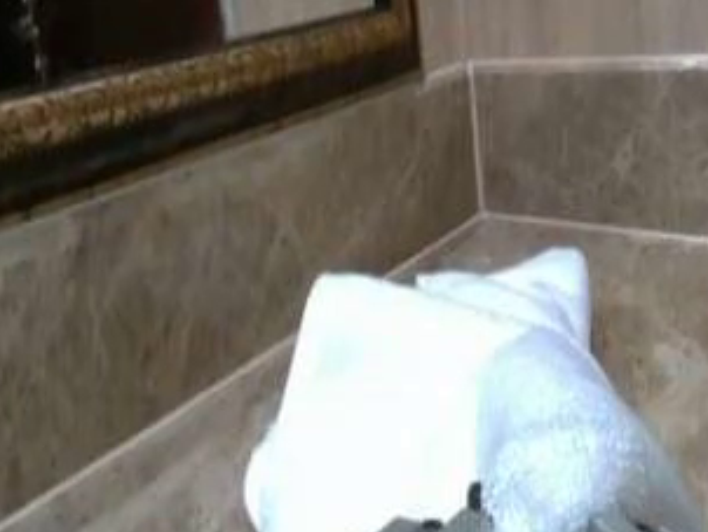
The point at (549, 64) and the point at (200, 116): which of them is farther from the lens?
point at (549, 64)
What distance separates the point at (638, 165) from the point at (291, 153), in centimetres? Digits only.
30.8
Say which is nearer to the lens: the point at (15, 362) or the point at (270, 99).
point at (15, 362)
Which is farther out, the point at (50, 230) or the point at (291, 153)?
point at (291, 153)
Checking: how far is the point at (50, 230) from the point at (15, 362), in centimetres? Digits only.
5.8
